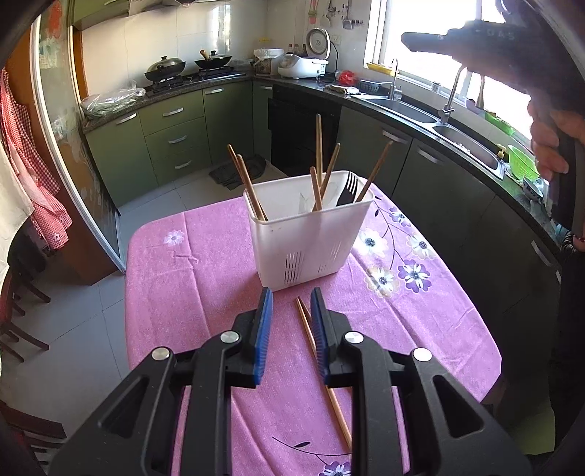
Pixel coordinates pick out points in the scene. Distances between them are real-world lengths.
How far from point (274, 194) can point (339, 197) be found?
9.0 centimetres

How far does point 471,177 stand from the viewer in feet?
1.96

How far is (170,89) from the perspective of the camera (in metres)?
1.12

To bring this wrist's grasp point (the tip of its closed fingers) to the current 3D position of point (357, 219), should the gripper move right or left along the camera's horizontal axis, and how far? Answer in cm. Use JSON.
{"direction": "right", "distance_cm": 8.1}

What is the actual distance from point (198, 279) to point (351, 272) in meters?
0.25

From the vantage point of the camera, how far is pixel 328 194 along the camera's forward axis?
0.953 ft

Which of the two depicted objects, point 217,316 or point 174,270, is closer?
point 217,316

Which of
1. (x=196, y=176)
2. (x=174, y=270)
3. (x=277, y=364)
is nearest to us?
(x=277, y=364)

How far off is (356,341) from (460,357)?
0.35 m

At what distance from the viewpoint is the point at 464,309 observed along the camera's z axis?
31.3cm

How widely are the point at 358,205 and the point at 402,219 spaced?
0.28 meters

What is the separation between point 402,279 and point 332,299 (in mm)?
138

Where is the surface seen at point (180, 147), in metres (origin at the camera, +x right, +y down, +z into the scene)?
(-0.809, -0.682, 1.420)

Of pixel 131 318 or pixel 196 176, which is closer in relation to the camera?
pixel 131 318

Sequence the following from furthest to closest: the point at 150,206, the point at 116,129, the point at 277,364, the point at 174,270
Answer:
the point at 150,206
the point at 116,129
the point at 174,270
the point at 277,364

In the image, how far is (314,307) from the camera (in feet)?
0.35

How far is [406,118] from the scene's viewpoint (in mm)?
781

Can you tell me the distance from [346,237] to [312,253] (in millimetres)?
49

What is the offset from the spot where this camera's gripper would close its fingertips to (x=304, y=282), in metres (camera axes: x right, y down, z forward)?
(0.022, 0.032, 0.217)

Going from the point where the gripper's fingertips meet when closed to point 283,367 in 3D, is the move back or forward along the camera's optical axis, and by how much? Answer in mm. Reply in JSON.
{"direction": "forward", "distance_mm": 130}

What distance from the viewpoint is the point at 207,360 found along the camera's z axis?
0.215 feet

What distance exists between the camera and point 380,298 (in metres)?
0.33

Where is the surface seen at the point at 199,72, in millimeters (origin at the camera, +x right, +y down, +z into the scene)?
(-724, -1340, 1328)

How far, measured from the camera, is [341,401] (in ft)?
0.76

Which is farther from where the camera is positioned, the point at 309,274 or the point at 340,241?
the point at 309,274

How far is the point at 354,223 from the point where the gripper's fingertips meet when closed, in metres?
0.17

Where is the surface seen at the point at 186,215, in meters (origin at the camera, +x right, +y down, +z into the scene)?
(-0.218, -0.052, 0.435)
